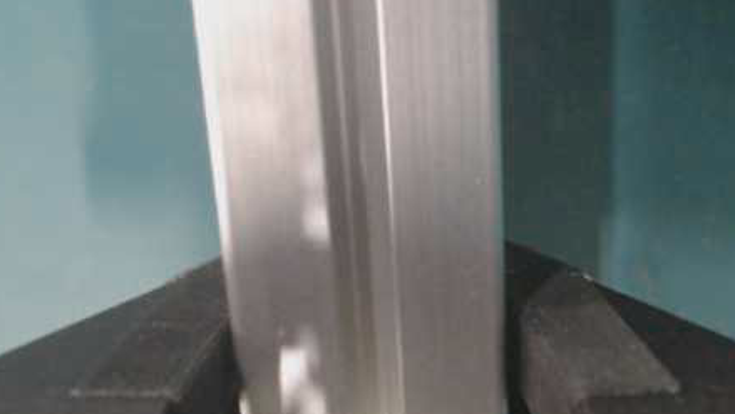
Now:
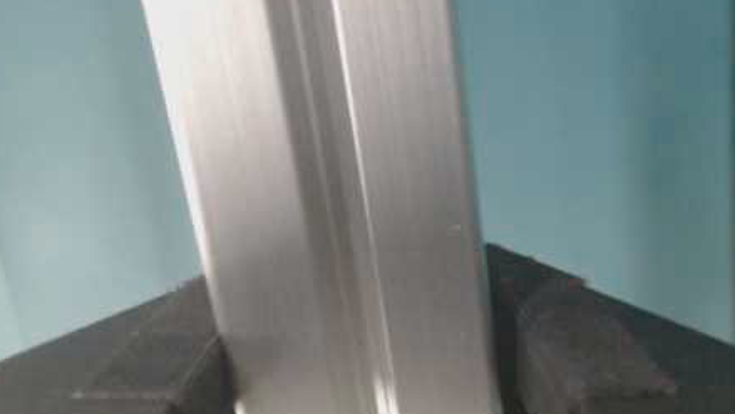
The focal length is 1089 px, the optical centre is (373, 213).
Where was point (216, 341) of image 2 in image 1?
on the gripper
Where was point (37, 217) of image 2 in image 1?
out of view
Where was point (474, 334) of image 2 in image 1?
moved
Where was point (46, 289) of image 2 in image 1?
out of view
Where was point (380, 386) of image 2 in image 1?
moved
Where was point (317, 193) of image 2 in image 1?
moved
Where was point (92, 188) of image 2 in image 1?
out of view
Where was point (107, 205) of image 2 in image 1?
out of view
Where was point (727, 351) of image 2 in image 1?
on the gripper
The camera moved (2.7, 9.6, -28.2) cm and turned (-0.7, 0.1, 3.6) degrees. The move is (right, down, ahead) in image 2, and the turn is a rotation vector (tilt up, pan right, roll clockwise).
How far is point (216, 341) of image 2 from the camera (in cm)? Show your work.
Match in image 1: it moves with the camera, so can't triangulate
Depth ≈ 10.9 cm
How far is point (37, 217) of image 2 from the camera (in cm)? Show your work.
Match in image 1: out of view, so can't triangulate
Depth ≈ 48.3 cm
